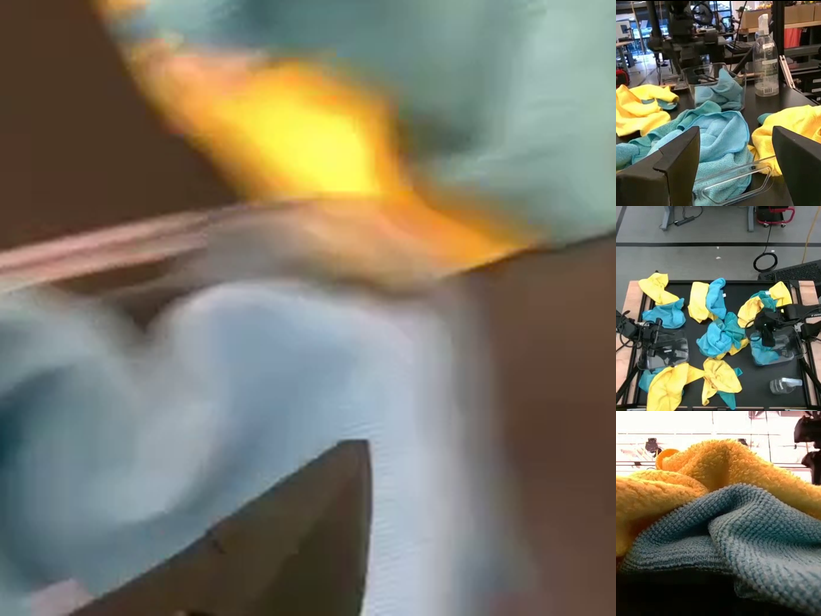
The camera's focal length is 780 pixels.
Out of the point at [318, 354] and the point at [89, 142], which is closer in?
The point at [318, 354]

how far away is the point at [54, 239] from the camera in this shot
25.5 centimetres

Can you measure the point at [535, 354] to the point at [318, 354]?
7.6 centimetres

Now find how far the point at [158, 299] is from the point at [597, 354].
13.6 centimetres

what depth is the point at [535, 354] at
23.2 centimetres

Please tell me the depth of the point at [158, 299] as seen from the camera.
24.8 centimetres

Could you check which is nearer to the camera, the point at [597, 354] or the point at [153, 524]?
The point at [153, 524]

